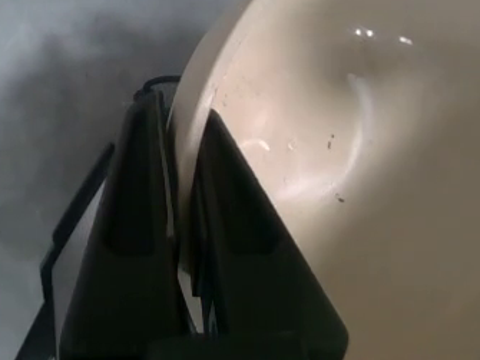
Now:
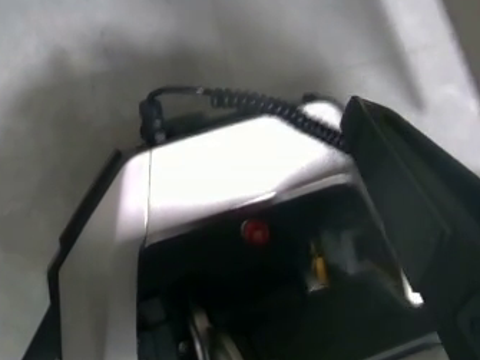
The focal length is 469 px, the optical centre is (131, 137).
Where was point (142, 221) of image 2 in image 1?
hidden
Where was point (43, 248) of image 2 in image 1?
[38, 241]
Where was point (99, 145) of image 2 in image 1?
[95, 134]
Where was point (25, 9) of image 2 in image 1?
out of view
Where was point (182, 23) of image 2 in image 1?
[180, 6]
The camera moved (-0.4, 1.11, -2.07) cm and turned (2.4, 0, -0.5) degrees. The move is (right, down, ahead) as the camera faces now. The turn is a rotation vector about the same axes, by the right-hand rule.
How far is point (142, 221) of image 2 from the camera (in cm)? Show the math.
Same point in image 1: hidden, so can't triangulate
Estimated depth ≈ 48.2 cm
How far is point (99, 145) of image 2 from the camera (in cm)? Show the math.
Same point in image 1: (95, 134)
Lens distortion: small
Without the rotation = (95, 134) rotated by (-2.4, 0, 0.5) degrees = (95, 153)
Parallax in y = 153 - 145 = 8 px, too small to triangulate
Estimated depth ≈ 70.9 cm
